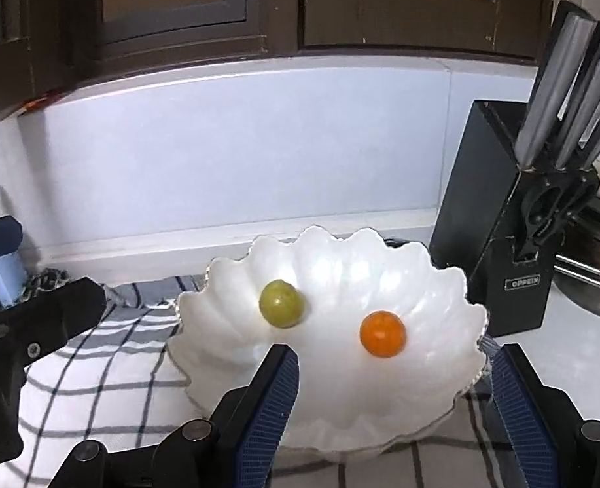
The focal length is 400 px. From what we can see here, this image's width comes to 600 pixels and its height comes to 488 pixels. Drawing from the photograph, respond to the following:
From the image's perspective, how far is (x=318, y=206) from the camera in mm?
506

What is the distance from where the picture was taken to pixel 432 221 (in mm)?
513

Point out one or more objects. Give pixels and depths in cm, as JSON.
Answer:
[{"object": "white scalloped bowl", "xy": [233, 310], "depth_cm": 42.0}, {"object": "checked cloth", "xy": [82, 369], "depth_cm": 39.1}]

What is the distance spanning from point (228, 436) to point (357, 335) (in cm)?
33.4

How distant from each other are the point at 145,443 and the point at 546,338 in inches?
16.48

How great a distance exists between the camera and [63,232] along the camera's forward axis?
49.8cm

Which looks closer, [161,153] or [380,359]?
[380,359]

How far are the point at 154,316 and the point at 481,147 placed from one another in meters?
0.403

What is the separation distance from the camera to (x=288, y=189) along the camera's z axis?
493 millimetres

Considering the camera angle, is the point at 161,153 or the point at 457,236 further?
the point at 161,153

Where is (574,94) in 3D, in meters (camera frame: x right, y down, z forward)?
(0.190, -0.110, 0.224)

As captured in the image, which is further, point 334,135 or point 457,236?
point 334,135

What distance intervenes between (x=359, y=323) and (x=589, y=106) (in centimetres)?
30.3

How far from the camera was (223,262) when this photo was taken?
42.6 cm

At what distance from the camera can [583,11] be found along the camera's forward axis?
0.177m

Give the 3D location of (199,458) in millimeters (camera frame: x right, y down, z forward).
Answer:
(-23, 43, 73)

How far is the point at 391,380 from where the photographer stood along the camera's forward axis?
13.64 inches

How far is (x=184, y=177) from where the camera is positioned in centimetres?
47.4
